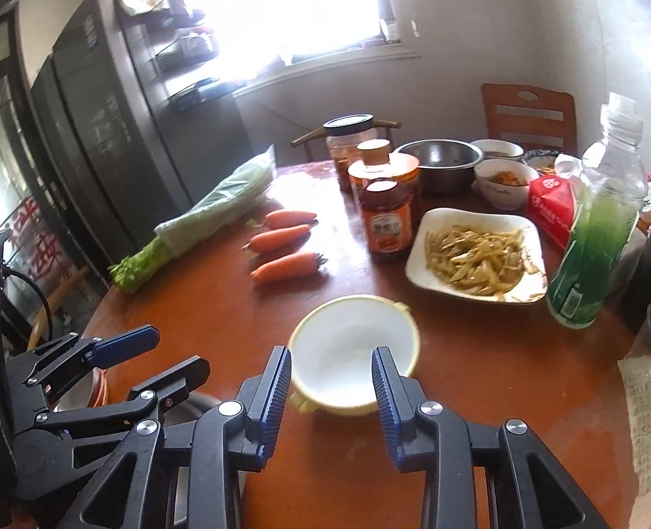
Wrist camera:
Where in the image do you see the yellow-rimmed white bowl, and how far from the camera (in cm)?
(352, 357), 27.0cm
Could you estimate how far the surface at (333, 438) is from the camera?
21.4cm
The surface at (394, 131) is how far from the camera?
122.4cm
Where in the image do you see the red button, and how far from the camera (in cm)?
No red button in this image
